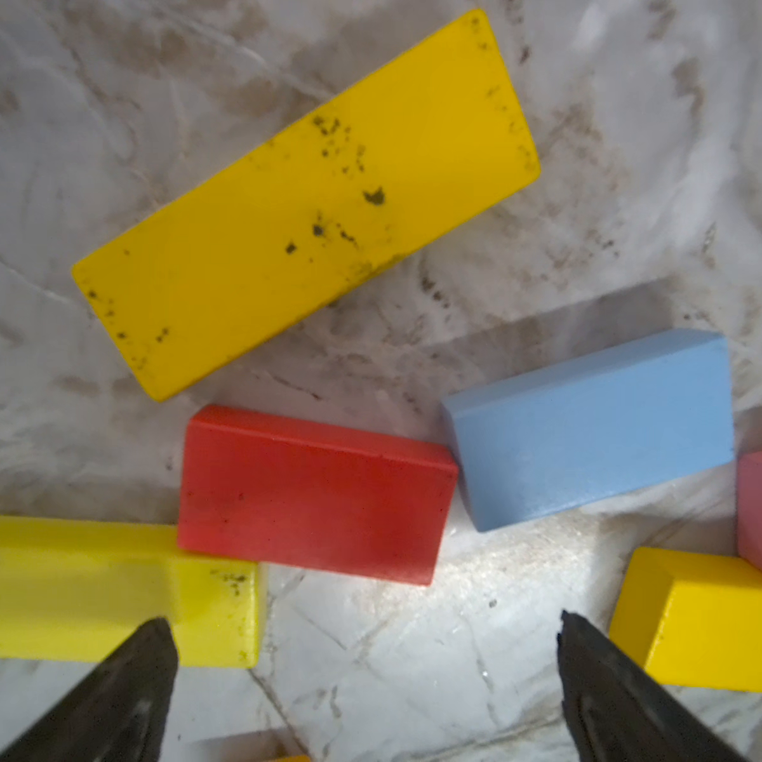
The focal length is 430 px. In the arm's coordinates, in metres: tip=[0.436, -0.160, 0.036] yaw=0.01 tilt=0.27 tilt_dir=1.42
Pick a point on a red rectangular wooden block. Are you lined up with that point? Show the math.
Red rectangular wooden block: pixel (315, 493)
Where the gripper would land: (361, 570)
Error right in the image ≈ -0.011 m
Error up in the image ≈ 0.028 m
Image right, in the arm's axes = (cos(yaw), sin(yaw)) = (cos(0.01), sin(0.01)) = (1.000, 0.010)
Image up, in the arm's axes = (-sin(yaw), cos(yaw)) = (-0.010, 1.000)
Move = error right × image right + error up × image up = -0.011 × (1.000, 0.010) + 0.028 × (-0.010, 1.000) = (-0.011, 0.028) m
Goal = tip + move = (0.436, -0.160) + (-0.011, 0.028) = (0.425, -0.132) m
Distance to move = √((-0.011)² + 0.028²) = 0.030 m
Lined up (within 0.02 m)? 0.030 ≥ 0.02, so no
